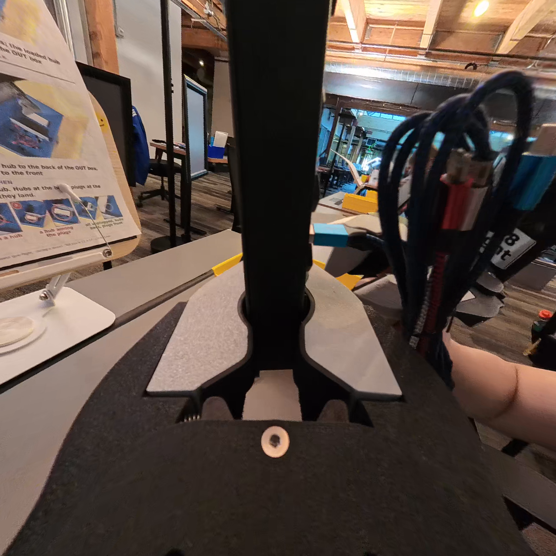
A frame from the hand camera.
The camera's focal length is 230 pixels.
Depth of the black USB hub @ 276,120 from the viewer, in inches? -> The depth is 2.2 inches.
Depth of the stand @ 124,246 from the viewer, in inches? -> The depth is 14.2 inches.
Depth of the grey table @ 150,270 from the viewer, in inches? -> The depth is 21.9 inches.
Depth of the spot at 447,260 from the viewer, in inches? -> The depth is 3.3 inches.
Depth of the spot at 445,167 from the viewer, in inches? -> The depth is 2.9 inches.
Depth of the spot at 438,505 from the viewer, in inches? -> The depth is 1.6 inches.
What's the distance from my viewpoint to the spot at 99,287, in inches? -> It's roughly 18.4 inches from the lens.
